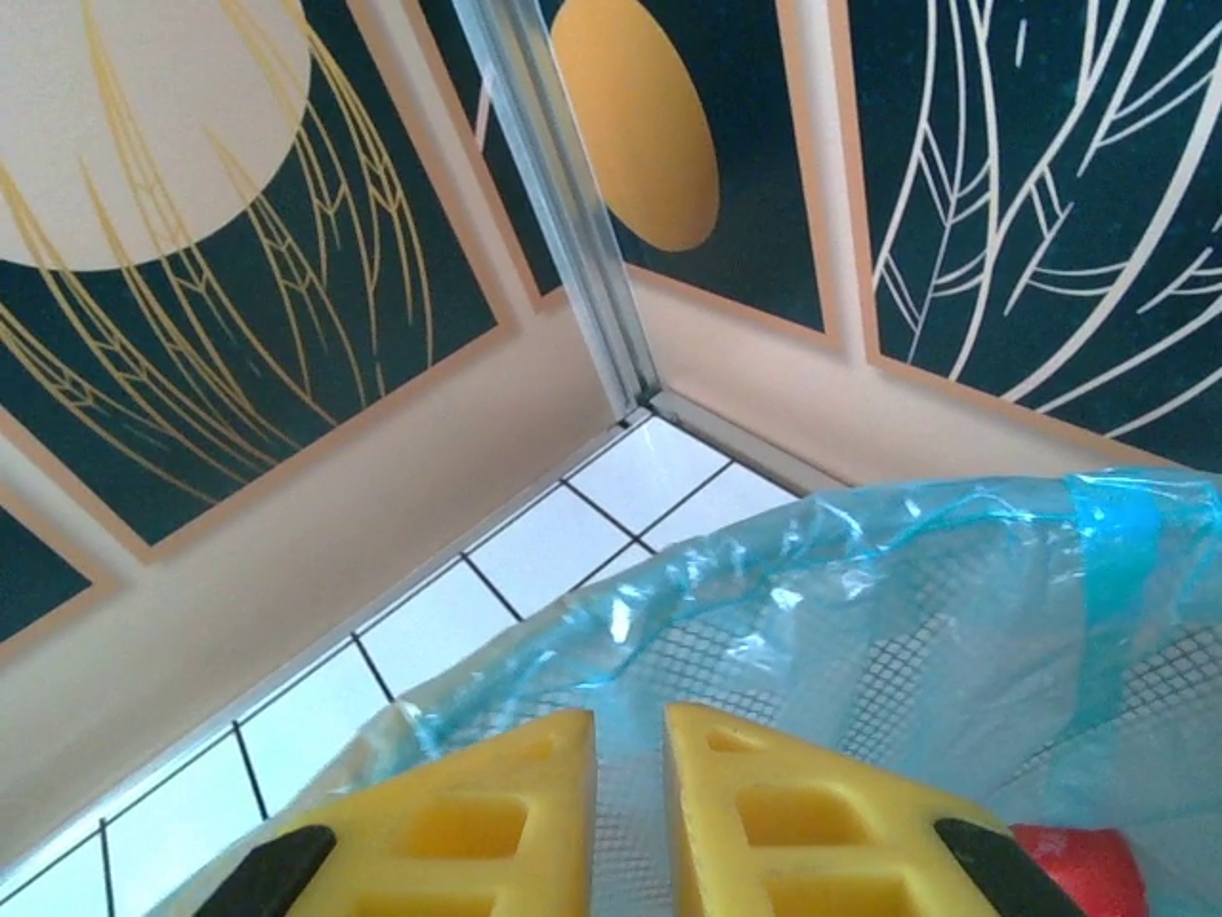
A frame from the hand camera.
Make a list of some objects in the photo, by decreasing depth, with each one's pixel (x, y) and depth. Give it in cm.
1. red object: [1098, 870], 16.9 cm
2. blue plastic bag: [1030, 650], 14.5 cm

